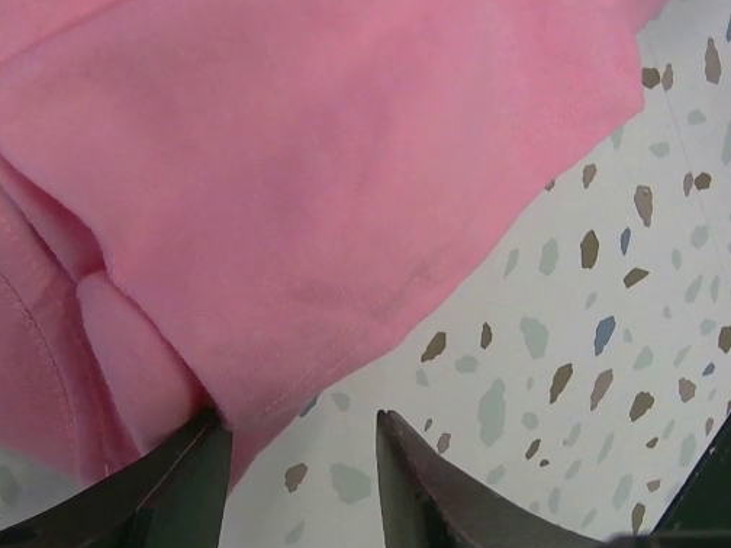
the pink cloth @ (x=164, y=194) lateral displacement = 3 cm left
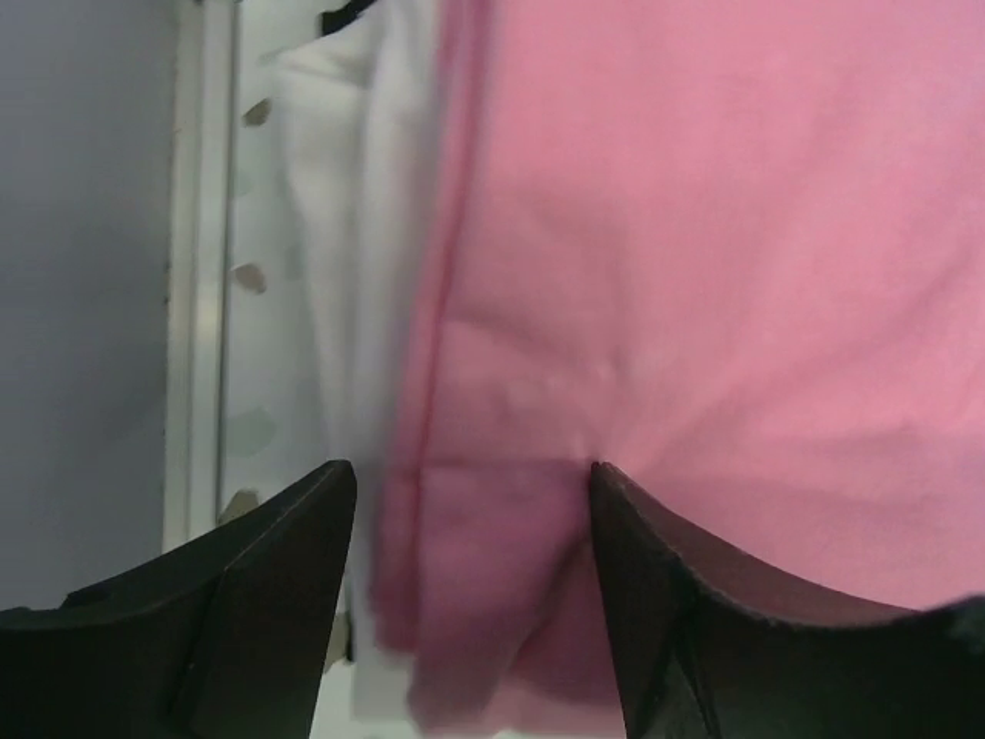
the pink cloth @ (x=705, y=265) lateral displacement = 6 cm right
